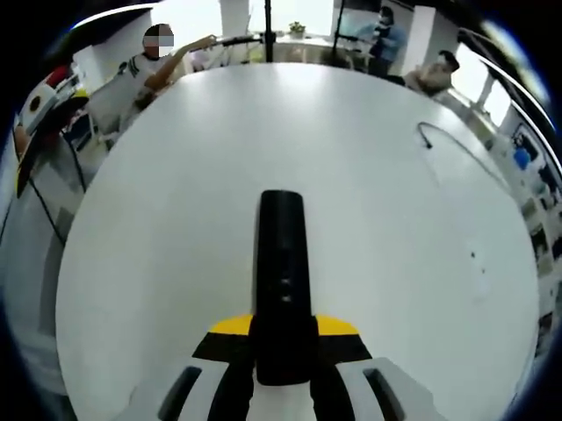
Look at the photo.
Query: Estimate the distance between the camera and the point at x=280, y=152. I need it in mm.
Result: Around 205 mm.
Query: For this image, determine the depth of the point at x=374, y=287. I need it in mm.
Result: Around 133 mm.
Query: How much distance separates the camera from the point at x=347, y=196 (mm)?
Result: Around 176 mm.
